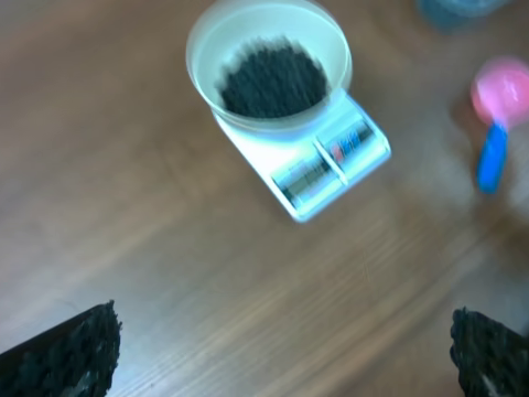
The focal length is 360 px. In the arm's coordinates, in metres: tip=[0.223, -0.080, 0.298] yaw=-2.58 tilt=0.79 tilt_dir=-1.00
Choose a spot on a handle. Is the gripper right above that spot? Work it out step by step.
Handle: pixel (494, 153)
Where the gripper would land: (294, 323)
Offset right in the image ≈ 0.243 m
Offset up in the image ≈ 0.198 m
Image right, in the arm's axes = (cos(yaw), sin(yaw)) = (cos(-2.58), sin(-2.58)) = (-0.846, -0.533)
Image up, in the arm's axes = (-sin(yaw), cos(yaw)) = (0.533, -0.846)
Move = offset right × image right + offset up × image up = 0.243 × (-0.846, -0.533) + 0.198 × (0.533, -0.846) = (-0.100, -0.297) m
Target = tip + move = (0.223, -0.080) + (-0.100, -0.297) = (0.123, -0.377) m
Distance to move = √((-0.100)² + (-0.297)²) = 0.313 m
Lined up (within 0.02 m)? 0.313 ≥ 0.02, so no
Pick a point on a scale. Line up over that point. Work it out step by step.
Scale: pixel (310, 165)
Where the gripper would land: (294, 323)
Offset right in the image ≈ 0.017 m
Offset up in the image ≈ 0.176 m
Image right, in the arm's axes = (cos(yaw), sin(yaw)) = (cos(-2.58), sin(-2.58)) = (-0.846, -0.533)
Image up, in the arm's axes = (-sin(yaw), cos(yaw)) = (0.533, -0.846)
Move = offset right × image right + offset up × image up = 0.017 × (-0.846, -0.533) + 0.176 × (0.533, -0.846) = (0.079, -0.158) m
Target = tip + move = (0.223, -0.080) + (0.079, -0.158) = (0.302, -0.238) m
Distance to move = √(0.079² + (-0.158)²) = 0.177 m
Lined up already (within 0.02 m)? 0.177 ≥ 0.02, so no
